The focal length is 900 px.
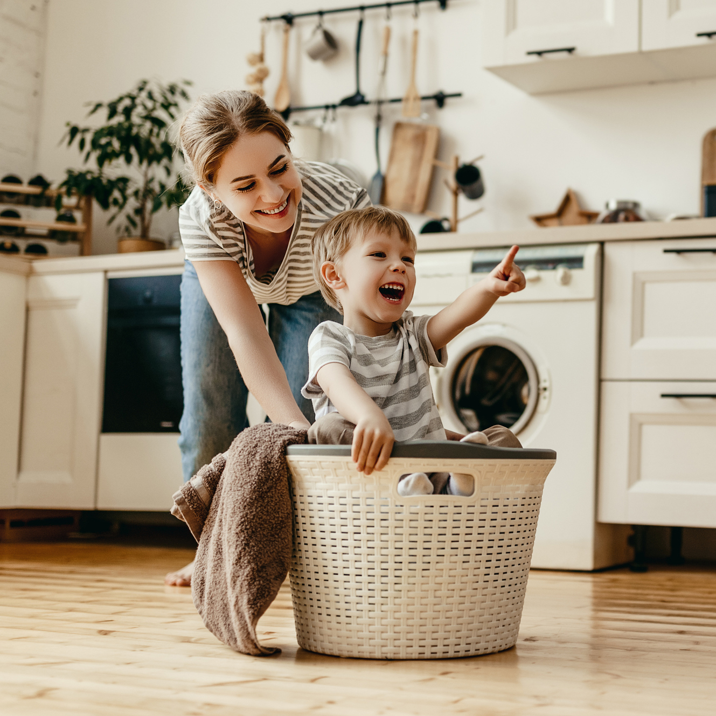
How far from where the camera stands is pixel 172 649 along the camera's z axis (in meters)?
1.13

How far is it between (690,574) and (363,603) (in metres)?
1.30

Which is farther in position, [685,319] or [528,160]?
[528,160]

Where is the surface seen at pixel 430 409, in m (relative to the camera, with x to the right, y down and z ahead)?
(0.10, 0.07, 1.19)

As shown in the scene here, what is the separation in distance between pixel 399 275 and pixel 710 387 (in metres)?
1.10

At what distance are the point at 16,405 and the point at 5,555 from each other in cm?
56

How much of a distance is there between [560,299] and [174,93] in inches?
60.5

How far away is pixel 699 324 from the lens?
2.02m

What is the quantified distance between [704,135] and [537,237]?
0.71 metres

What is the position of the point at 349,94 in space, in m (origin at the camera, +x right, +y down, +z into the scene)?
(-0.03, -0.87, 2.96)

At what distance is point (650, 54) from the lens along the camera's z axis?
7.63 ft

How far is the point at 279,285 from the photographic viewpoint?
1490 millimetres

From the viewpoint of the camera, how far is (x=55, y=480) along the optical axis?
260 cm

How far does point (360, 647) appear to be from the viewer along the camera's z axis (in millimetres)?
1057

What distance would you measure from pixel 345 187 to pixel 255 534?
69 centimetres

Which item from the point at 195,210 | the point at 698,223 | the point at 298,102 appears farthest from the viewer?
the point at 298,102

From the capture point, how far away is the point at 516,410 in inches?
86.0

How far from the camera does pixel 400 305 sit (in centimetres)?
120

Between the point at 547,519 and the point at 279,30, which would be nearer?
the point at 547,519

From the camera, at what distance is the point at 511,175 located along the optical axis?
2732mm

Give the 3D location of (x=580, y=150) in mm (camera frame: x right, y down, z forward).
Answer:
(661, -617, 2664)

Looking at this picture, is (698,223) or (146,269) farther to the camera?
(146,269)

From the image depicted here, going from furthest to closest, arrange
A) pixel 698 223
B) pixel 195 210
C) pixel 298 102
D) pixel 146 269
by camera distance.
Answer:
pixel 298 102, pixel 146 269, pixel 698 223, pixel 195 210
